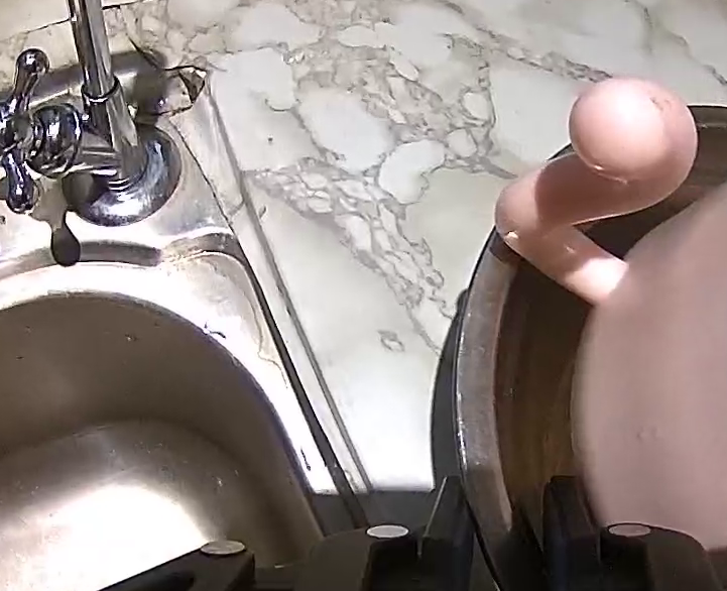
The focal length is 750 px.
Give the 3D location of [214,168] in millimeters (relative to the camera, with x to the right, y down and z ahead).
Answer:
(-51, -42, 249)

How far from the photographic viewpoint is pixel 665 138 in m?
0.11

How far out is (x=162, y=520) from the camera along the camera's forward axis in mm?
319

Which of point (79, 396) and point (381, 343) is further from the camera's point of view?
point (79, 396)

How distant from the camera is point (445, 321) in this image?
0.22 metres

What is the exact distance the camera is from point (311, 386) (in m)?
0.22

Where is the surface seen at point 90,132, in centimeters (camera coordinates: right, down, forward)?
(-8.8, -5.1, 22.5)

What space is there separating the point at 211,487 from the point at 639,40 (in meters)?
0.26

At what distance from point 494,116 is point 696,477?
0.592 ft

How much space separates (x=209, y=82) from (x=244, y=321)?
0.282 feet

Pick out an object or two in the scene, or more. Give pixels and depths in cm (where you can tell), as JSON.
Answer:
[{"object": "pink saucepan", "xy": [668, 368], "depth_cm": 11.8}, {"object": "pink handle", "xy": [607, 176], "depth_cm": 11.7}, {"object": "steel sink", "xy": [12, 408], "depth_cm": 28.9}, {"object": "dark metal pan", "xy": [486, 388]}]

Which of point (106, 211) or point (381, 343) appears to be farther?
point (106, 211)

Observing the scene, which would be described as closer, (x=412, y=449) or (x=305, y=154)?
(x=412, y=449)

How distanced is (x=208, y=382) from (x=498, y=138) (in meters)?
0.13

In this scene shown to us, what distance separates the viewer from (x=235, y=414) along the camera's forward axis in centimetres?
26.2

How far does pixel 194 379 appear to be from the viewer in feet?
0.88

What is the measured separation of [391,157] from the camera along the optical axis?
24.9 centimetres

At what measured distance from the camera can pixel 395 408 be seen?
8.25 inches
